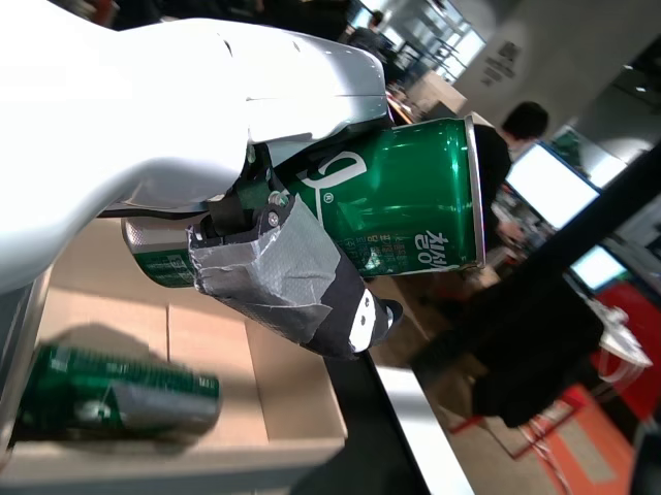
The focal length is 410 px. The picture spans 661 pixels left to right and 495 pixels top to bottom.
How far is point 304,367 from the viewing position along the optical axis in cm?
39.0

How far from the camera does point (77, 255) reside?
0.336m

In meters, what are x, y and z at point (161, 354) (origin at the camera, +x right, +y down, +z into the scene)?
(-0.162, 0.098, 0.370)

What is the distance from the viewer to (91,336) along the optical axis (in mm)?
337

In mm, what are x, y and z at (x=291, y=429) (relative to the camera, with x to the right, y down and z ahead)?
(-44, 167, 373)

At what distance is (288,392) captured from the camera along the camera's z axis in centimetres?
39.1

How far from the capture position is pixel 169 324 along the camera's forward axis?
398mm

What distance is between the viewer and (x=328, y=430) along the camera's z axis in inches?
13.61

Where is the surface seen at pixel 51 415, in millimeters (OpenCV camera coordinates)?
(-180, 105, 253)

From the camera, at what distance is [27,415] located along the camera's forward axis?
24.7 centimetres

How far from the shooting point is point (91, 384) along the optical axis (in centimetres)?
26.9

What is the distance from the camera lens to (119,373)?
0.283 metres
